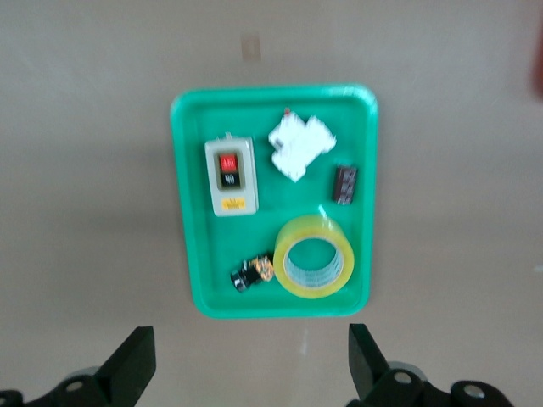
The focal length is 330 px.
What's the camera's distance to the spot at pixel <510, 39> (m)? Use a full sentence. Looking through the camera, the spot at pixel <510, 39> is about 0.409 m away.
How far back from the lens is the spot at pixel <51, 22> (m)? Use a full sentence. By my estimate, the spot at pixel <51, 22> is 0.417 m from the camera.
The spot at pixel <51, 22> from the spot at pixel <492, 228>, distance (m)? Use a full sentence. The straight-line distance between the spot at pixel <51, 22> and the spot at pixel <492, 228> is 0.668 m.
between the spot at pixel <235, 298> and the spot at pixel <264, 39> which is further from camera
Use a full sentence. Of the spot at pixel <235, 298> and the spot at pixel <264, 39>, the one farther from the camera is the spot at pixel <235, 298>.
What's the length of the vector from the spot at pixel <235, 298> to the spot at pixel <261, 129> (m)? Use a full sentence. A string stretched from the spot at pixel <235, 298> to the spot at pixel <261, 129> would measure 0.264 m.
